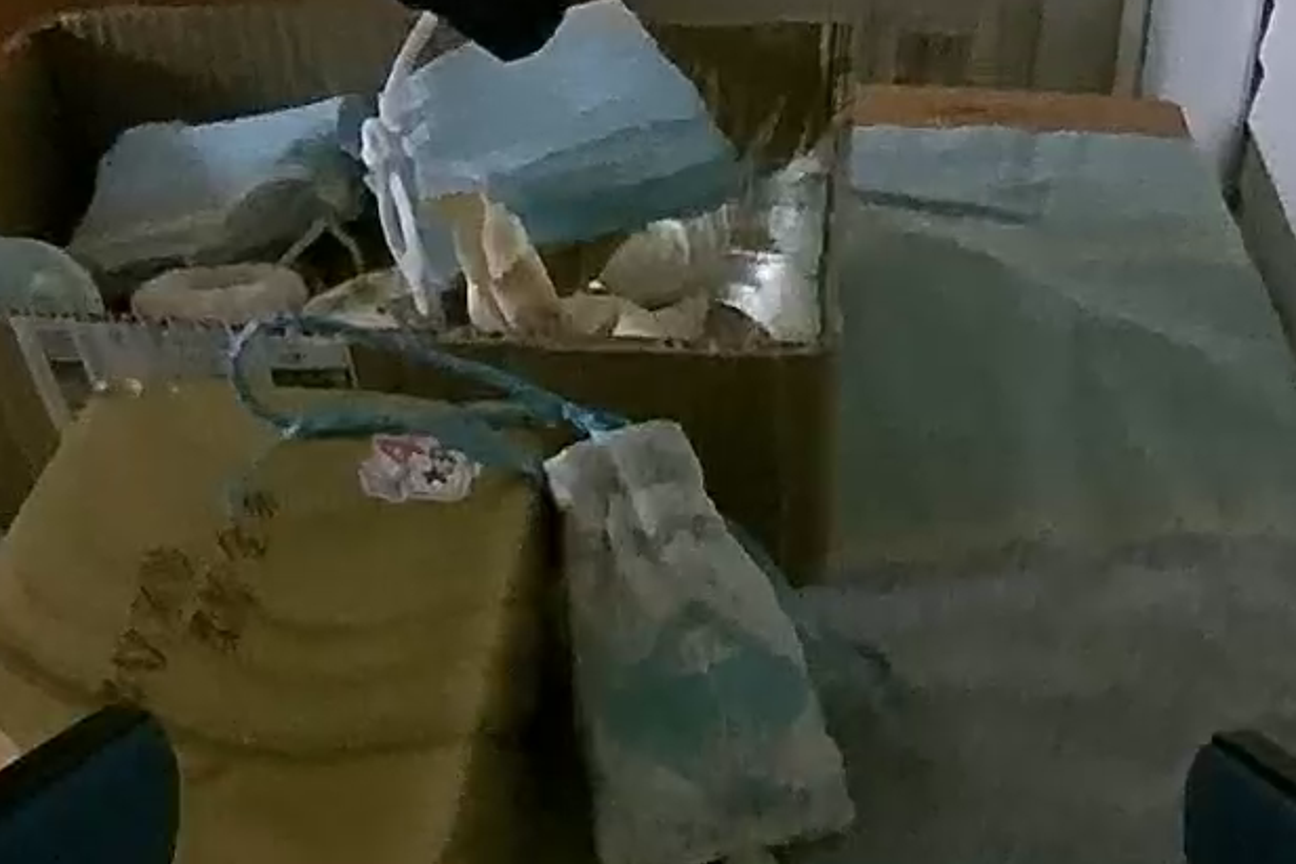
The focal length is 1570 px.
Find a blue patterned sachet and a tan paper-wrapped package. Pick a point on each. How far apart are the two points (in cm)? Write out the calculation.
Blue patterned sachet: pixel (701, 650), depth ≈ 25.9 cm
Tan paper-wrapped package: pixel (255, 610), depth ≈ 23.8 cm
Difference in the image plane ≈ 7.1 cm
Depth difference = 25.9 - 23.8 = 2.1 cm
Straight-line distance = √(difference in the image plane² + depth difference²) = √(7.1² + 2.1²) = 7.4 cm
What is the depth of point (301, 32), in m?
0.407
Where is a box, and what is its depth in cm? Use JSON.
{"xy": [365, 377], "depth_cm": 29.9}
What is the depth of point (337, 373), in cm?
30.1
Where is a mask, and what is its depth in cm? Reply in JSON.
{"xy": [592, 127], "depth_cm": 35.0}
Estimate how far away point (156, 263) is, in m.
0.391
